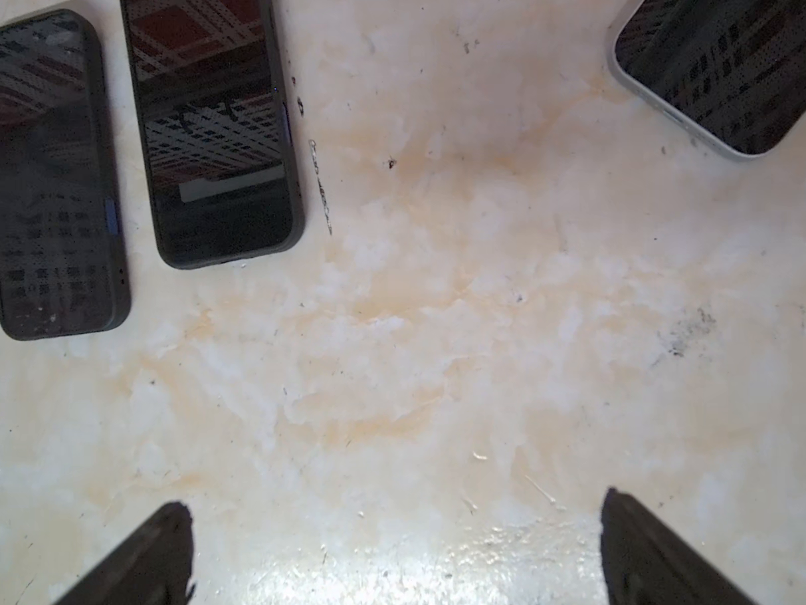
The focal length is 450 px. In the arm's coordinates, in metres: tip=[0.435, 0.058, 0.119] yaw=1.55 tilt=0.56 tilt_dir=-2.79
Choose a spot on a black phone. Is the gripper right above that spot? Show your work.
Black phone: at (36, 68)
Spot straight below the gripper: (443, 417)
Gap right in the picture ≈ -0.201 m
Gap up in the picture ≈ 0.158 m
Picture right, in the arm's axes = (cos(yaw), sin(yaw)) = (cos(1.55), sin(1.55)) = (0.021, 1.000)
Picture up, in the arm's axes = (-sin(yaw), cos(yaw)) = (-1.000, 0.021)
Move = gap right * picture right + gap up * picture up = -0.201 * (0.021, 1.000) + 0.158 * (-1.000, 0.021) = (-0.162, -0.198) m
Goal = tip + move = (0.435, 0.058) + (-0.162, -0.198) = (0.273, -0.140) m
Distance to move = sqrt((-0.162)^2 + (-0.198)^2) = 0.256 m
Lined up (within 0.02 m)? 0.256 >= 0.02, so no
